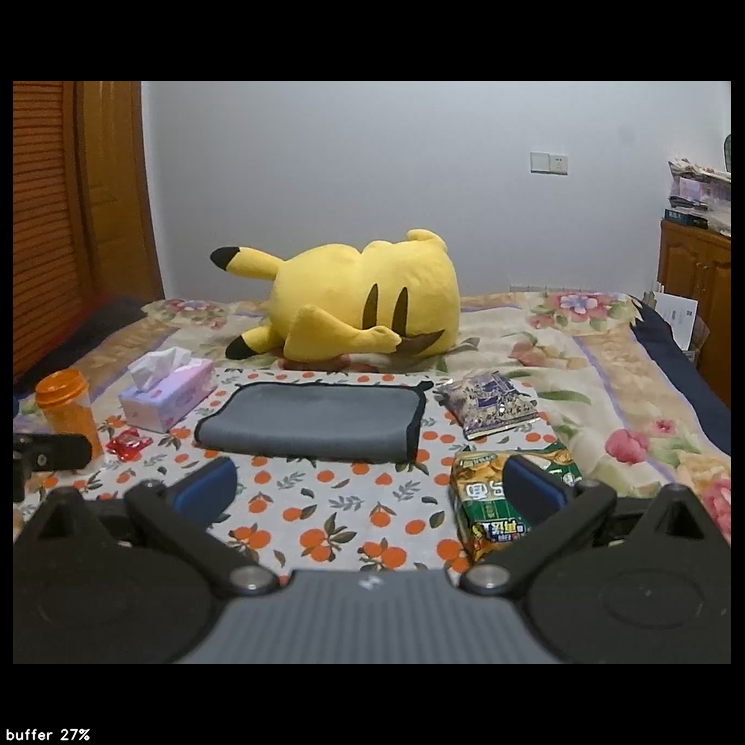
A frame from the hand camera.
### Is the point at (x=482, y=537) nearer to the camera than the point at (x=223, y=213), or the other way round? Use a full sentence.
Of the point at (x=223, y=213) and the point at (x=482, y=537), the shallower in depth is the point at (x=482, y=537).

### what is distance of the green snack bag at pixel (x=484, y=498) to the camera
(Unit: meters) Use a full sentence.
From the lens, the green snack bag at pixel (x=484, y=498) is about 0.363 m away.

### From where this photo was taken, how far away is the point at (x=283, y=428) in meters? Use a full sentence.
The range from the camera to the point at (x=283, y=428) is 0.532 m.

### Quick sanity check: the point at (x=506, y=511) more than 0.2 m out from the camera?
yes

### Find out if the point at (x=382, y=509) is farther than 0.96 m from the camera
no

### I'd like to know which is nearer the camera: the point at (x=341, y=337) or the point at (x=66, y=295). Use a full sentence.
In the depth comparison of the point at (x=341, y=337) and the point at (x=66, y=295), the closer one is the point at (x=341, y=337).

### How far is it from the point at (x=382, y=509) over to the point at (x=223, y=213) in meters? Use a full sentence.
The estimated distance from the point at (x=223, y=213) to the point at (x=382, y=509) is 1.848 m.

